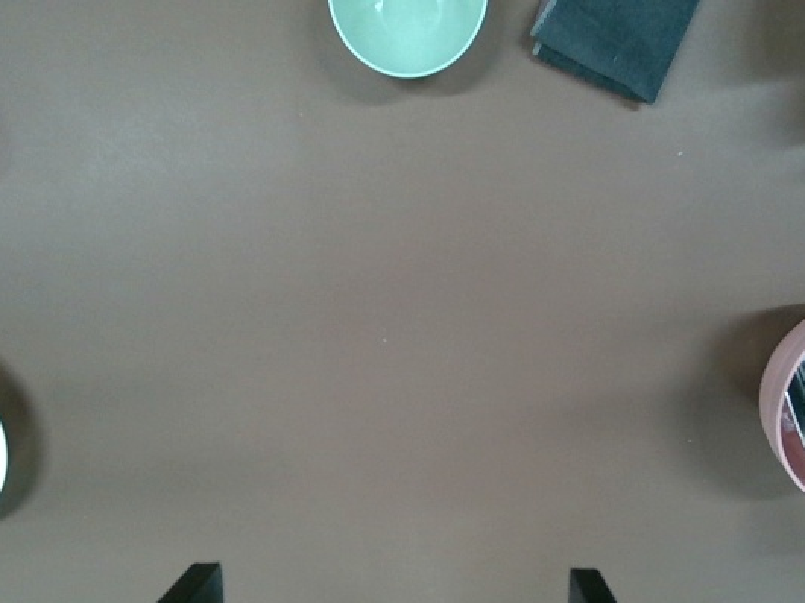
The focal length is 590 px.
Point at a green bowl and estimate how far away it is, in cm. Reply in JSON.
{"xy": [407, 38], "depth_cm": 48.1}
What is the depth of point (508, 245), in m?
0.538
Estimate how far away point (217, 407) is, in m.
0.583
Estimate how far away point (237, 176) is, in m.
0.523
